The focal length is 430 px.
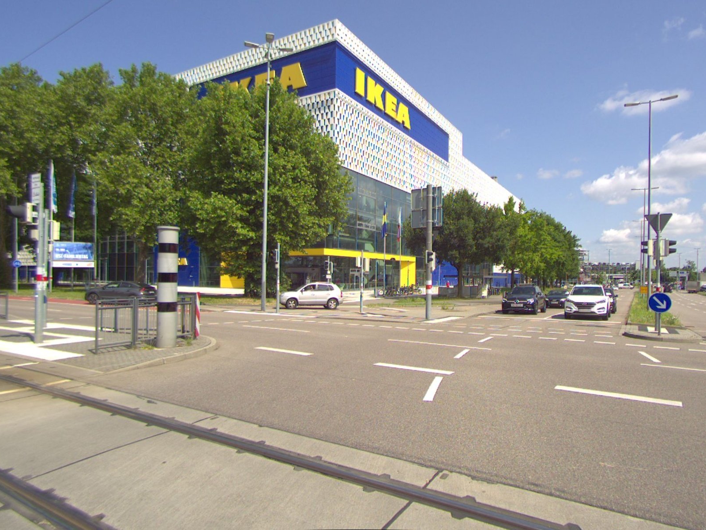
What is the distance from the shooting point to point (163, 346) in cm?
906

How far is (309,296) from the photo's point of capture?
27.9 m

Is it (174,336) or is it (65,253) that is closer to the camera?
(174,336)

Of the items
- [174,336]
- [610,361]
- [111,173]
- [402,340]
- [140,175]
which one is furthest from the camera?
[140,175]

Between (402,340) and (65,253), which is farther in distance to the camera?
(65,253)

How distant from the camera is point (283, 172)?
3213cm

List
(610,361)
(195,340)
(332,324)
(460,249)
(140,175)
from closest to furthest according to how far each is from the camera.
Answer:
(610,361)
(195,340)
(332,324)
(140,175)
(460,249)

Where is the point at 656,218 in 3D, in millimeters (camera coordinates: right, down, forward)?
(11031, -1613, 15593)

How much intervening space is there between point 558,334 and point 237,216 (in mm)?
25165

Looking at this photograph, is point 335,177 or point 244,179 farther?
point 335,177

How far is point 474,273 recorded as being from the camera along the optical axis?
52159 millimetres

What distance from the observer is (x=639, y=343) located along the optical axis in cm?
1092

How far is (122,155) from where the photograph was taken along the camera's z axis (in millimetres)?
34320

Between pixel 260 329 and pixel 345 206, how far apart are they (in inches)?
1038

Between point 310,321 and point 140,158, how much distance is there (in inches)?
1296

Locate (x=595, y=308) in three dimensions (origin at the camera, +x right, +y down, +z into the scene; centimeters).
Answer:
(1120, 191, 1988)

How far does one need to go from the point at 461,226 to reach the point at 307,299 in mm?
18256

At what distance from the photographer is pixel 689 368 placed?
7.64 meters

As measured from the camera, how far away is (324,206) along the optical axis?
3714 cm

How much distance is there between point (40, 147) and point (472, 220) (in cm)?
4026

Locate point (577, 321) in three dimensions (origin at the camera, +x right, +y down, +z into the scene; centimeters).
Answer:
(905, 218, 1732)

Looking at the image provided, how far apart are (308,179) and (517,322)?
2120 cm

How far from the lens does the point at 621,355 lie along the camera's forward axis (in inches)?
354
